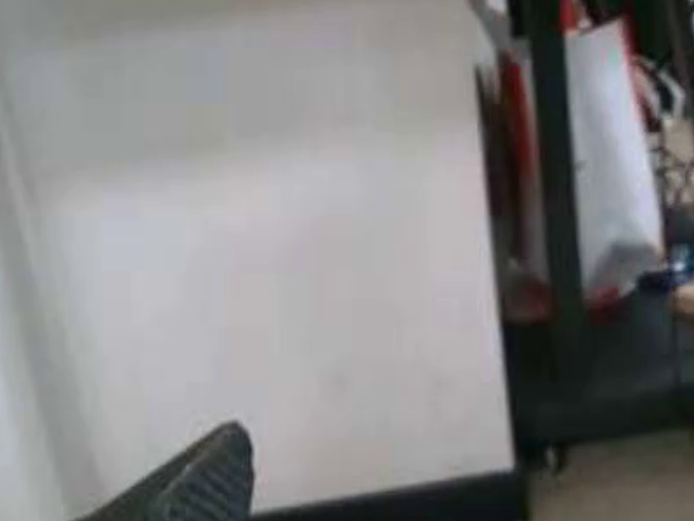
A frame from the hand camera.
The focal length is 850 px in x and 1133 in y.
measured depth of pixel (561, 464) - 98.9 centimetres
lens-to-pixel (514, 327) distance - 116.5 centimetres
estimated 3D distance, pixel (124, 145) to pixel (170, 311) - 13.1 centimetres
true distance pixel (561, 464) to pixel (550, 256) - 19.1 centimetres
pixel (40, 214) distance from lens - 90.8 centimetres
